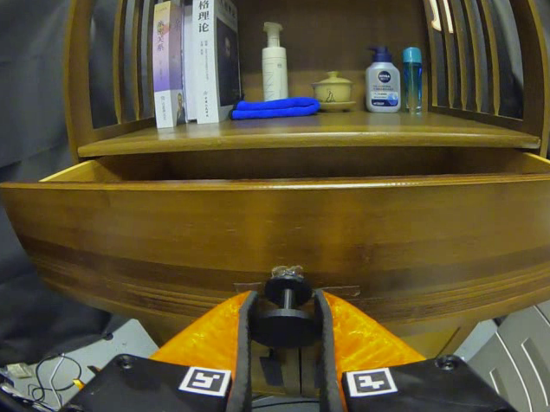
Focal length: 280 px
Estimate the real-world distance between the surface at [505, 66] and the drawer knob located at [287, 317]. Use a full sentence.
The vector from the surface at [505, 66] to the drawer knob located at [287, 317] has a length of 40.0 centimeters.
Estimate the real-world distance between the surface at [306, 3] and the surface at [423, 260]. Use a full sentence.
The vector from the surface at [306, 3] to the surface at [423, 260] has a length of 59.2 centimeters.
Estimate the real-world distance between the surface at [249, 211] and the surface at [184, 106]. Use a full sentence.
The vector from the surface at [249, 211] to the surface at [184, 106] has a length of 35.5 centimeters.
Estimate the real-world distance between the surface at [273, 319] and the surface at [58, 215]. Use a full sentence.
The vector from the surface at [273, 319] to the surface at [58, 215] has a length of 17.7 centimeters.
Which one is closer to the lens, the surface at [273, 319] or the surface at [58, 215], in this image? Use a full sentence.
In this photo, of the surface at [273, 319] and the surface at [58, 215], the one closer to the camera is the surface at [273, 319].
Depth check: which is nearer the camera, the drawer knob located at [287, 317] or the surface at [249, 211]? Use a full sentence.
Comparing how far the drawer knob located at [287, 317] and the surface at [249, 211] are from the camera, the nearer is the drawer knob located at [287, 317].
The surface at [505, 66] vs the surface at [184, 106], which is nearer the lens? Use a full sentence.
Looking at the surface at [505, 66] and the surface at [184, 106], what sits nearer the lens is the surface at [505, 66].
